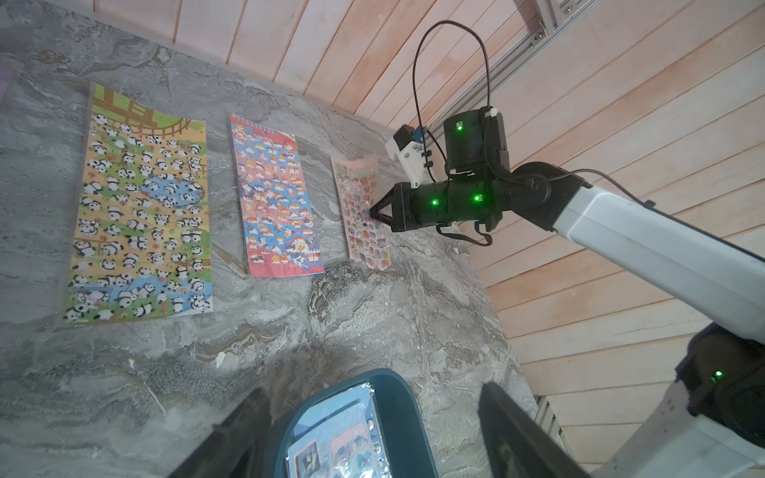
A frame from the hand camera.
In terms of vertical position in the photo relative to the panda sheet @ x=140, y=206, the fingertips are further down.
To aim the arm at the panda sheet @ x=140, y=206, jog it 8.7 inches to the left and 0.2 inches up.
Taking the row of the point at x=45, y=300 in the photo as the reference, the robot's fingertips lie below it.
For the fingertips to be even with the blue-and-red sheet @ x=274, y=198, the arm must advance 11.1 inches.
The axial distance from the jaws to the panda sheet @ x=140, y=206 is 7.0 inches.
